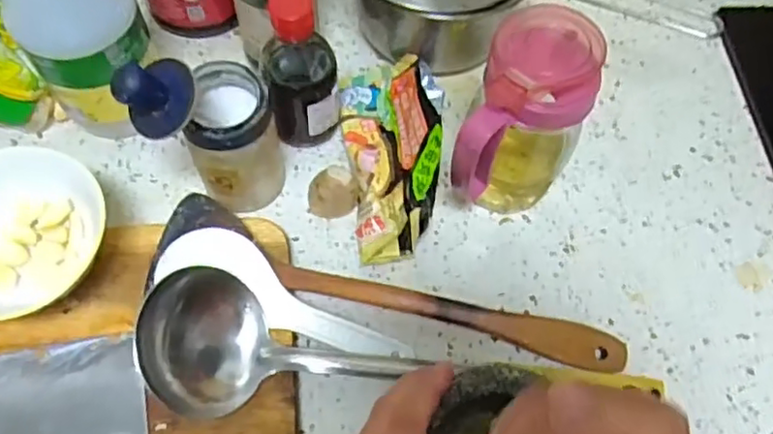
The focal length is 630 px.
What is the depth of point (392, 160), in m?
0.487
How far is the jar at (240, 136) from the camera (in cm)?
47.1
